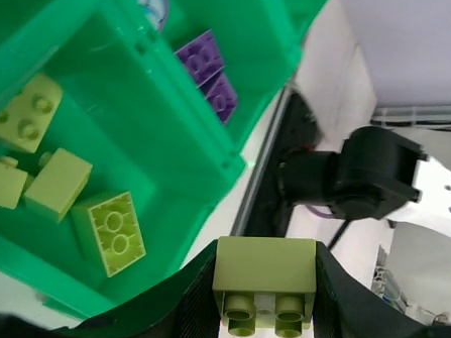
[request] Is the fingertip distance to the yellow-green brick at x=59, y=184 shorter than 2 inches? True or false?
[reply] false
